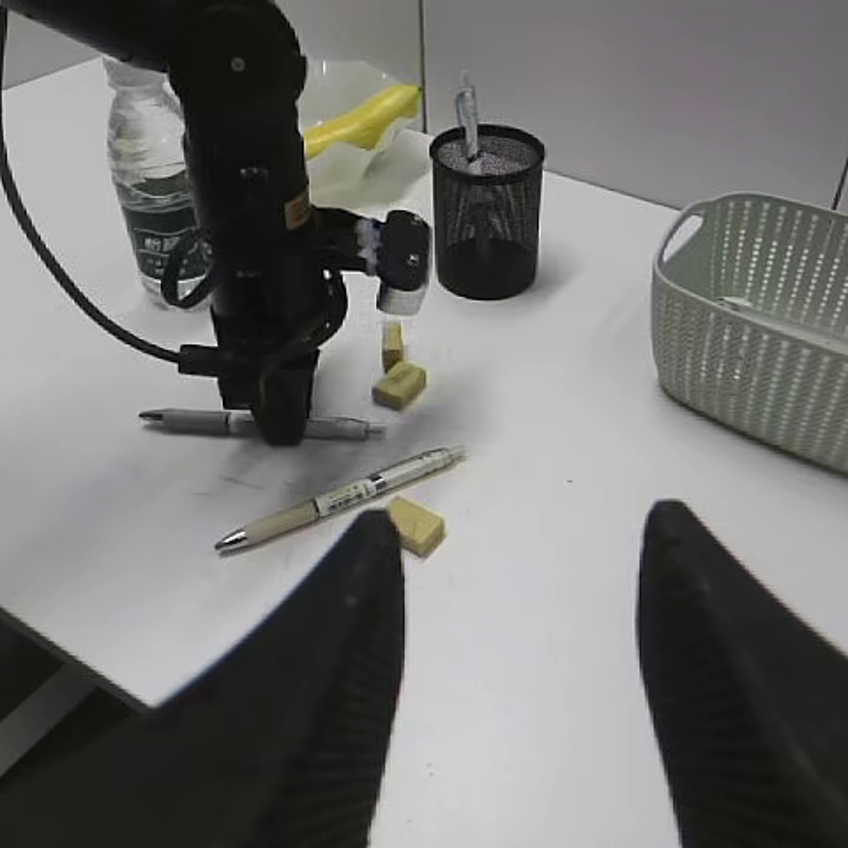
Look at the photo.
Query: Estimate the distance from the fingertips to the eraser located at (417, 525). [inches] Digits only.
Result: 13.5
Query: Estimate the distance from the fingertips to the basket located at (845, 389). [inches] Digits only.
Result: 15.2
